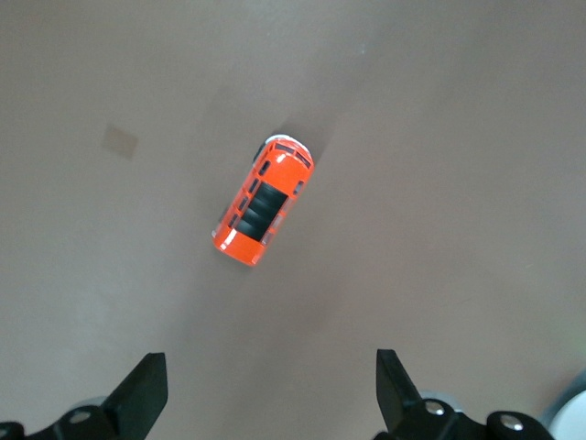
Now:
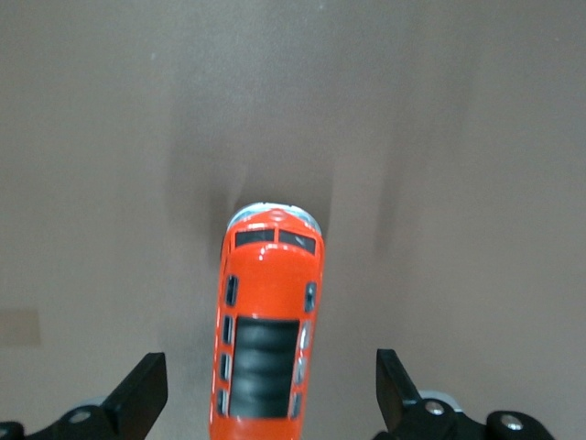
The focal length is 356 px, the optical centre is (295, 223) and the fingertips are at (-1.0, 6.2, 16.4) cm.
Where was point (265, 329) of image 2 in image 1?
[272, 192]
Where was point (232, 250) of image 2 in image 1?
[272, 149]
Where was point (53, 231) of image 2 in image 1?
[168, 99]
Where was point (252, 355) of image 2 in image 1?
[260, 202]
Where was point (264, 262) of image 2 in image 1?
[284, 161]
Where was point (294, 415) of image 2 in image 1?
[264, 243]
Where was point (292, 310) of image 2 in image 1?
[287, 189]
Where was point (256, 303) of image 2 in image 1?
[273, 179]
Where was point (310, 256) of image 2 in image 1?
[306, 169]
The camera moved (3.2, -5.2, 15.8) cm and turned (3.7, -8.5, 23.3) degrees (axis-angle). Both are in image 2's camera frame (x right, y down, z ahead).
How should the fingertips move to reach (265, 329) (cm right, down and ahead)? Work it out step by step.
In image 1: (272, 192)
Lens distortion: small
Without the rotation = (272, 192) rotated by (-3.7, 8.5, -23.3) degrees = (318, 215)
Shift in y = 215 - 329 = -114 px
Pixels from centre = 215 - 223 = -8 px
Depth = (focal length × move down - pixels from centre × move ahead) / shift = (356 × (-5.2) - (-8) × 15.8) / (-114) = (-1851.2 - (-126.4)) / (-114) = -1724.8 / (-114) = 15.1 cm
Right of the camera = (x - centre x) × depth / focal length = (265 - 295) × 15.1 / 356 = -1.3 cm
Down from the camera = (y - centre y) × depth / focal length = (329 - 223) × 15.1 / 356 = 4.5 cm
Offset = (right, down, depth) - fingertips = (-1.3, 4.5, 15.1) - (-1.0, 6.2, 16.4) = (-0.3, -1.7, -1.3) cm
Would closing now pinch that exact spot? no
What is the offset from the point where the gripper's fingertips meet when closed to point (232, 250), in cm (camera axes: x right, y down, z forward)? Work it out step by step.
In image 1: (272, 149)
Lens distortion: small
Without the rotation = (272, 149) rotated by (-3.7, 8.5, -23.3) degrees = (301, 177)
Shift in y = 177 - 250 = -73 px
Pixels from centre = 177 - 223 = -46 px
Depth = (focal length × move down - pixels from centre × move ahead) / shift = (356 × (-5.2) - (-46) × 15.8) / (-73) = (-1851.2 - (-726.8)) / (-73) = -1124.4 / (-73) = 15.4 cm
Right of the camera = (x - centre x) × depth / focal length = (232 - 295) × 15.4 / 356 = -2.7 cm
Down from the camera = (y - centre y) × depth / focal length = (250 - 223) × 15.4 / 356 = 1.2 cm
Offset = (right, down, depth) - fingertips = (-2.7, 1.2, 15.4) - (-1.0, 6.2, 16.4) = (-1.7, -5.0, -1.0) cm
Would closing now pinch that exact spot? no
